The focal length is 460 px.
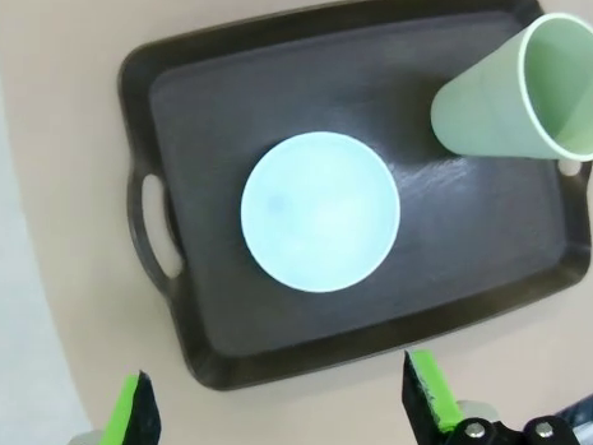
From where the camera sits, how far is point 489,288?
1.434ft

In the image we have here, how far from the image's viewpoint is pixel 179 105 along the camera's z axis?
0.36 metres

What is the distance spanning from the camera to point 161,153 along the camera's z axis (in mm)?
358

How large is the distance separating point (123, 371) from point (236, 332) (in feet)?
0.34

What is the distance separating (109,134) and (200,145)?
0.08m

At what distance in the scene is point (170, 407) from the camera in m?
0.38

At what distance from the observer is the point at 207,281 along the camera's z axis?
0.38 meters

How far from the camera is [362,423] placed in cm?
42.5

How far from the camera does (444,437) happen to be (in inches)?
3.93

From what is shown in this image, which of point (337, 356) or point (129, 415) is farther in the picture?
point (337, 356)

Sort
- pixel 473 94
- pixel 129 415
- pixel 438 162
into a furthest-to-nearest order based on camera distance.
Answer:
1. pixel 438 162
2. pixel 473 94
3. pixel 129 415

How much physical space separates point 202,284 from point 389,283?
16.6 cm

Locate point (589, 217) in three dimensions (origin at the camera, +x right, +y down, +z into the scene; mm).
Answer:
(347, -3, 472)

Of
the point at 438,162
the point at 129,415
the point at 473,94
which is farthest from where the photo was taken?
the point at 438,162

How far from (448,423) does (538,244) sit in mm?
411

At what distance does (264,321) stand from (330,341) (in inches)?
2.42

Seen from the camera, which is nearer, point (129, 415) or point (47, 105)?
point (129, 415)

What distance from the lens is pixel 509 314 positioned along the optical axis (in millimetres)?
455

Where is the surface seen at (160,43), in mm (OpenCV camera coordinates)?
(-106, -142, 338)

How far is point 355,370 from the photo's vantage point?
1.366ft

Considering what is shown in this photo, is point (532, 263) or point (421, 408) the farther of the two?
point (532, 263)

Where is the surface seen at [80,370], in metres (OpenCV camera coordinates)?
(-0.183, 0.130, 0.356)

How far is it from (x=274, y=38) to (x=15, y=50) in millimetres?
221
